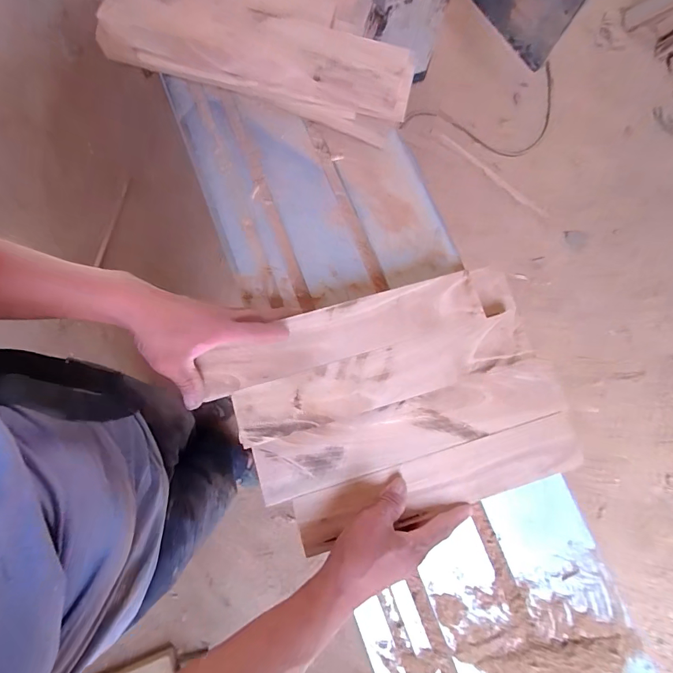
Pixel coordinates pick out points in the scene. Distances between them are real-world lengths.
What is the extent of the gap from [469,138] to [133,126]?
4.778ft

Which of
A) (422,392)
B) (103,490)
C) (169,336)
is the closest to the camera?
(103,490)

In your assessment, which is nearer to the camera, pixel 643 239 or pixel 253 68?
pixel 253 68

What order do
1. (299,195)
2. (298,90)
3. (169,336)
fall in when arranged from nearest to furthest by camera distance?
1. (169,336)
2. (298,90)
3. (299,195)

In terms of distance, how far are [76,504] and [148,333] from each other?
0.155 metres

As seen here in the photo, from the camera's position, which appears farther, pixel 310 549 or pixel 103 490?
pixel 310 549

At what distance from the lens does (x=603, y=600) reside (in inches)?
18.19

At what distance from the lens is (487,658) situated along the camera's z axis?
44.4cm

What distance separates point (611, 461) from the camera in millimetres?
1304

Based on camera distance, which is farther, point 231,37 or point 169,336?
point 231,37

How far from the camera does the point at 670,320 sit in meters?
1.420

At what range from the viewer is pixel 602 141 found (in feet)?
5.299

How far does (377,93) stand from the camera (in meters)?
0.460

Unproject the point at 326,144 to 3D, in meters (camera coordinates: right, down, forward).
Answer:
(-0.015, -0.285, 0.574)

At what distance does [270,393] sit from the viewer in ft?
1.425

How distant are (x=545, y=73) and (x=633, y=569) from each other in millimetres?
1908

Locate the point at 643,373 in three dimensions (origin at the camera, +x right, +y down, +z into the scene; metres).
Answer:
(1.091, 0.130, 1.378)

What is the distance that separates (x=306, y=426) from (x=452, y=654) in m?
0.313

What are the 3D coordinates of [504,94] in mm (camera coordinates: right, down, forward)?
(701, -1010, 1620)

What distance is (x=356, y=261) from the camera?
535 mm

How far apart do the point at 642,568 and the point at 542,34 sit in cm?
170.9

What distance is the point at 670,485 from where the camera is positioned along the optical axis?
1281 millimetres

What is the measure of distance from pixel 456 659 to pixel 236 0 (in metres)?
0.826
